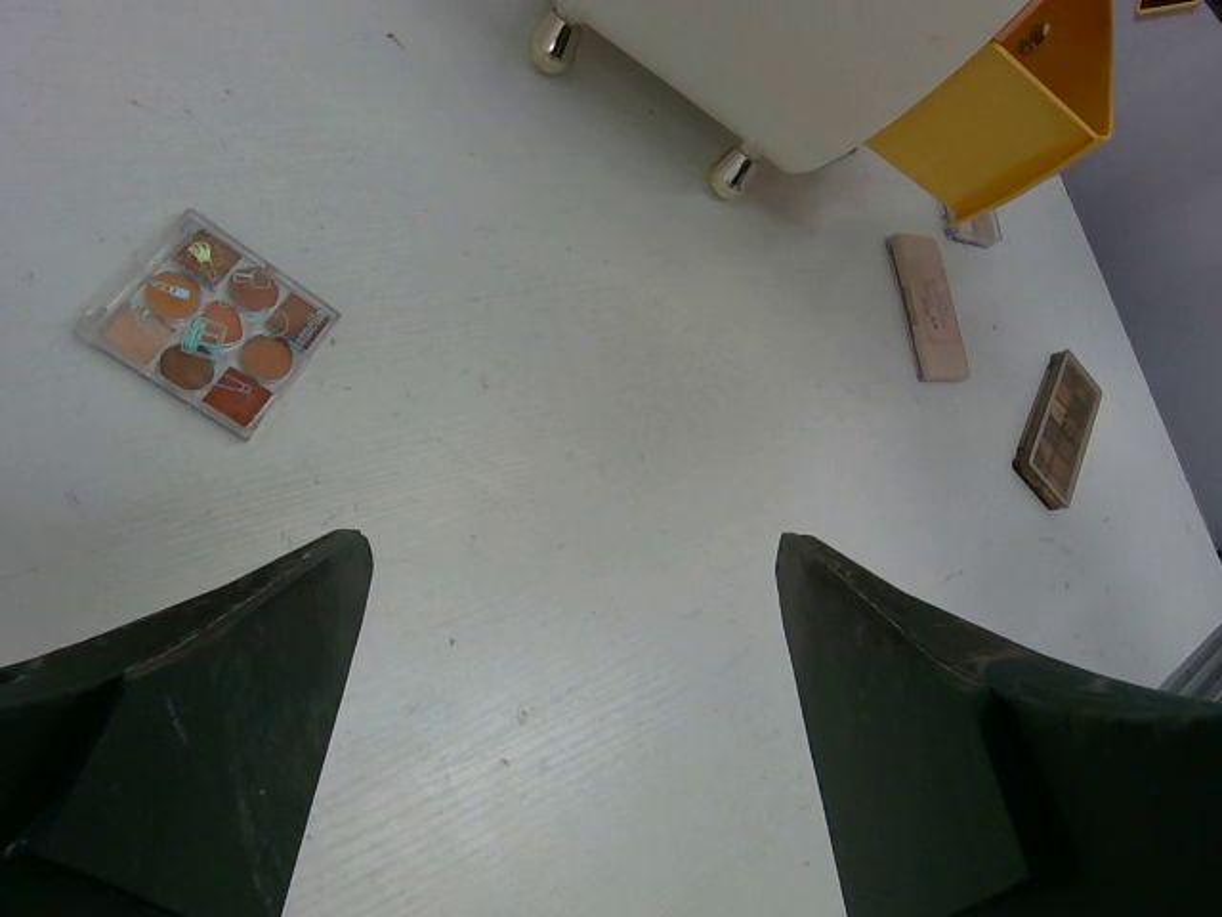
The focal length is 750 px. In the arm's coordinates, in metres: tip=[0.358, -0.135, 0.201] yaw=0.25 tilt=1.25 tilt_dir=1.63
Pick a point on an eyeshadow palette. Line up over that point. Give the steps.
Eyeshadow palette: at (210, 323)
Where the gripper would land: (366, 628)
Gap right in the image: about -0.074 m
Gap up in the image: about 0.115 m
Image right, in the arm's axes = (cos(yaw), sin(yaw)) = (cos(0.25), sin(0.25)) = (0.969, 0.247)
Image up, in the arm's axes = (-sin(yaw), cos(yaw)) = (-0.247, 0.969)
Move = gap right * image right + gap up * image up = -0.074 * (0.969, 0.247) + 0.115 * (-0.247, 0.969) = (-0.100, 0.093) m
New position = tip + move = (0.358, -0.135) + (-0.100, 0.093) = (0.258, -0.042) m
Distance to move = sqrt((-0.100)^2 + 0.093^2) = 0.137 m
Already lined up (within 0.02 m)? 0.137 >= 0.02, so no
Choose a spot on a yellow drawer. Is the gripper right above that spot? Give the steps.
Yellow drawer: at (1024, 109)
Where the gripper would land: (366, 628)
Gap right in the image: about 0.224 m
Gap up in the image: about 0.218 m
Image right, in the arm's axes = (cos(yaw), sin(yaw)) = (cos(0.25), sin(0.25)) = (0.969, 0.247)
Image up, in the arm's axes = (-sin(yaw), cos(yaw)) = (-0.247, 0.969)
Move = gap right * image right + gap up * image up = 0.224 * (0.969, 0.247) + 0.218 * (-0.247, 0.969) = (0.163, 0.267) m
New position = tip + move = (0.358, -0.135) + (0.163, 0.267) = (0.521, 0.132) m
Distance to move = sqrt(0.163^2 + 0.267^2) = 0.313 m
Lined up (within 0.02 m)? 0.313 >= 0.02, so no
